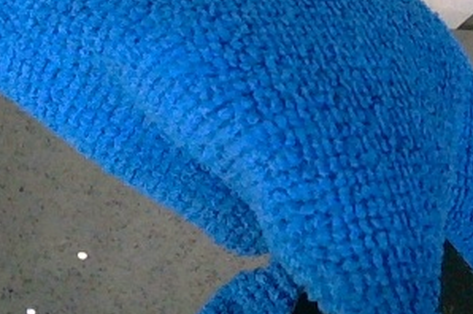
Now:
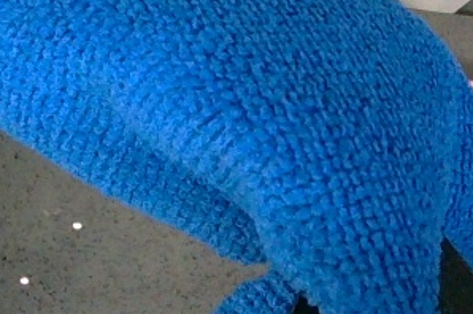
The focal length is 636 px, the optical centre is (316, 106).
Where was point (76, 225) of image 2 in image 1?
[82, 255]
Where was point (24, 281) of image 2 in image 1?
[31, 312]
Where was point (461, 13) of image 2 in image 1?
[463, 28]
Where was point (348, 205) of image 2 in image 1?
moved
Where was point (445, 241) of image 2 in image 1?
on the gripper
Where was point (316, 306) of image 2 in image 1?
on the gripper
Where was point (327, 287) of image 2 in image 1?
on the gripper
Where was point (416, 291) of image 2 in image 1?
on the gripper
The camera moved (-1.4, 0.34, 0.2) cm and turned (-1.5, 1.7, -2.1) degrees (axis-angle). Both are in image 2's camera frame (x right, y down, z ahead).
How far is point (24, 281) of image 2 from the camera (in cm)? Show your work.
Match in image 1: (31, 312)
Lens distortion: small
Without the rotation = (31, 312) rotated by (1.5, -1.7, 2.1) degrees = (3, 286)
Disparity in x = 3 - 24 = -21 px
Pixels from centre = 3 - 316 = -313 px
Depth = (focal length * move right - pixels from centre * move ahead) / disparity = (636 * (-1.4) - (-313) * 0.2) / (-21) = (-890.4 - (-62.6)) / (-21) = -827.8 / (-21) = 39.4 cm
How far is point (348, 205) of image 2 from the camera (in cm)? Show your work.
Match in image 1: it moved, so can't triangulate
Depth by eye ~ 7.5 cm
